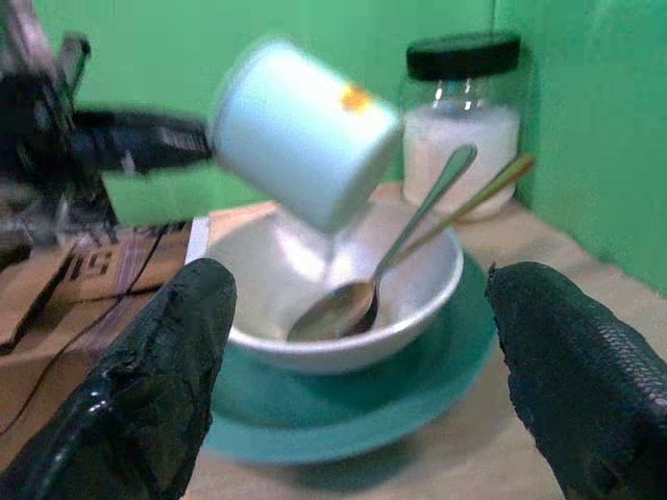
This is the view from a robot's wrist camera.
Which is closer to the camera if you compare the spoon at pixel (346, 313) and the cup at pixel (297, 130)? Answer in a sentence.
In the comparison between the spoon at pixel (346, 313) and the cup at pixel (297, 130), the closer to the camera is the cup.
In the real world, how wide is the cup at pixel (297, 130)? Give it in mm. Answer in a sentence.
The cup at pixel (297, 130) is roughly 92 millimetres across.
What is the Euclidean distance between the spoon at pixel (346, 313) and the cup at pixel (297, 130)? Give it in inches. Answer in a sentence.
The direct distance between the spoon at pixel (346, 313) and the cup at pixel (297, 130) works out to 4.2 inches.
